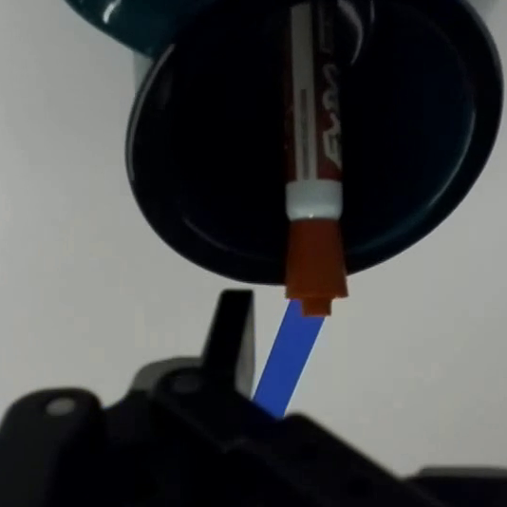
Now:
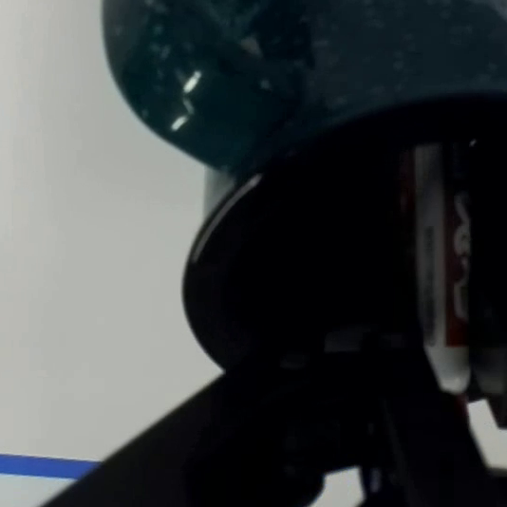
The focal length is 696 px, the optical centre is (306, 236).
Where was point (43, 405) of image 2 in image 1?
[2, 386]
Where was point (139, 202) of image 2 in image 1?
[77, 158]
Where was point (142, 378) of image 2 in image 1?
[96, 344]
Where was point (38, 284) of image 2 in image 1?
out of view
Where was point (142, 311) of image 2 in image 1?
[90, 271]
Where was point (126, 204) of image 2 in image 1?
[66, 161]
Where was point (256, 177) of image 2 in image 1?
[175, 39]
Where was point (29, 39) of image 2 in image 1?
out of view
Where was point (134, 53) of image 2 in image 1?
out of view
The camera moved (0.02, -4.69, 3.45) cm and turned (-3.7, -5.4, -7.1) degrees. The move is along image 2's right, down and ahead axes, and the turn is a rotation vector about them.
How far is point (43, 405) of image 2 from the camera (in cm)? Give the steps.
In image 1: (2, 386)
Lens distortion: small
Corrected for the turn = (2, 386) rotated by (3.7, 5.4, 7.1) degrees = (67, 302)
Shift in y = 302 − 405 = -103 px
Pixels from centre = 302 − 236 = 66 px
Depth = (focal length × move down − pixels from centre × move ahead) ÷ shift = (696 × (-4.69) − 66 × 3.45) ÷ (-103) = (-3264.24 − 227.7) ÷ (-103) = -3491.94 ÷ (-103) = 33.9 cm
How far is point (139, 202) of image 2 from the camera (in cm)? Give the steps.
In image 1: (77, 158)
Lens distortion: small
Corrected for the turn = (77, 158) rotated by (3.7, 5.4, 7.1) degrees = (159, 91)
Shift in y = 91 − 202 = -111 px
Pixels from centre = 91 − 236 = -145 px
Depth = (focal length × move down − pixels from centre × move ahead) ÷ shift = (696 × (-4.69) − (-145) × 3.45) ÷ (-111) = (-3264.24 − (-500.25)) ÷ (-111) = -2763.99 ÷ (-111) = 24.9 cm
